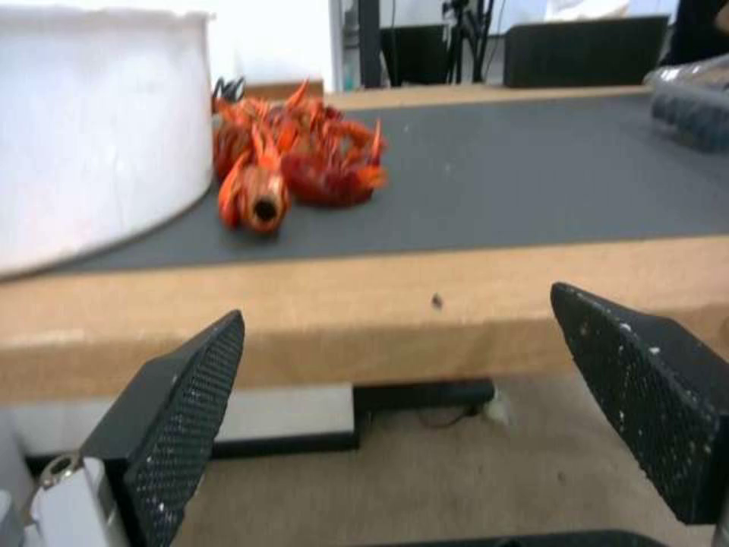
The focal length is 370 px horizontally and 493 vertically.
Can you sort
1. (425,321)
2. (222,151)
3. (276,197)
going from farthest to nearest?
(222,151) > (276,197) > (425,321)

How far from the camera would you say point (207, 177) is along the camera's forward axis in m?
0.255

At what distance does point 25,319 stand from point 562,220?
0.855ft

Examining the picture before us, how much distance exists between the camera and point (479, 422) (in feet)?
3.716

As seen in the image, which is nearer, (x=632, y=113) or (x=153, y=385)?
(x=153, y=385)

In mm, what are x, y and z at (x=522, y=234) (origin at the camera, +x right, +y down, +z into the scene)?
(82, -16, 192)

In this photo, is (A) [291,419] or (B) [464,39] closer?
(A) [291,419]

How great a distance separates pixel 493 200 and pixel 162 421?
0.205 m

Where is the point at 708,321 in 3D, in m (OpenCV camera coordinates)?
(0.133, 0.013, 0.141)

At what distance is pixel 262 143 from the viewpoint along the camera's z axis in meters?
0.249

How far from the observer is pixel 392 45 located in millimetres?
2687

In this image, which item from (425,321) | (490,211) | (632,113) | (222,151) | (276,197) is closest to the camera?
(425,321)

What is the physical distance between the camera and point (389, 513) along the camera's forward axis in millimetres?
935

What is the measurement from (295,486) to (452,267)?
0.968 m

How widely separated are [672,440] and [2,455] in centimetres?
144.9

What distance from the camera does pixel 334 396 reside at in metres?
1.029

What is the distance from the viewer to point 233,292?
16.4 cm

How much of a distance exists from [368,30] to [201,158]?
2.361 ft

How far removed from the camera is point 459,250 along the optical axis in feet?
0.603

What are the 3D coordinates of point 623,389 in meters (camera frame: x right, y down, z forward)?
(0.062, 0.020, 0.087)

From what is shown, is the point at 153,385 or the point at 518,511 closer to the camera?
the point at 153,385

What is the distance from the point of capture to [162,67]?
19.4 cm

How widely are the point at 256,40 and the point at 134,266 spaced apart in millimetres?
598
